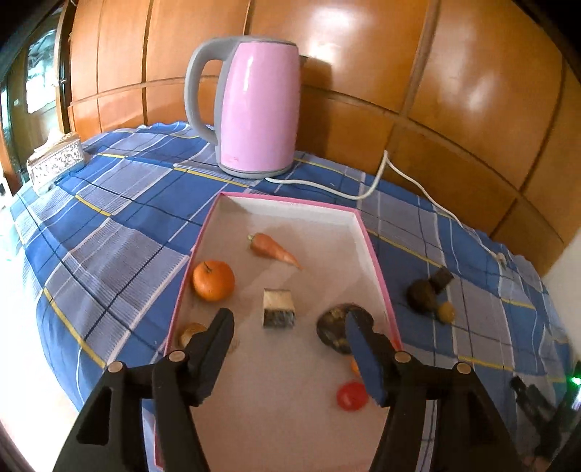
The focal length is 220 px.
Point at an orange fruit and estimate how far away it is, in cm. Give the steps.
Position in the image: (212, 277)
Endpoints: (213, 260), (213, 301)
Apparent size = 301 - 260 = 41 px
True size ≈ 3.5 cm
Distance = focal length · true size / apparent size = 220 · 3.5 / 41 = 18.8 cm
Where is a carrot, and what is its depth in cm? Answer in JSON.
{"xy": [263, 244], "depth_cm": 23.4}
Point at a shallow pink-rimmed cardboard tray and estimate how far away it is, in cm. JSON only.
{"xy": [271, 413], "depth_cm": 13.7}
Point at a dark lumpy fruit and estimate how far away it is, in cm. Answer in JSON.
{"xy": [331, 333], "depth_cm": 16.4}
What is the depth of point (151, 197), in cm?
29.5
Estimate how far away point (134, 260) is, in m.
0.21
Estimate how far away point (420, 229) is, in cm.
35.7
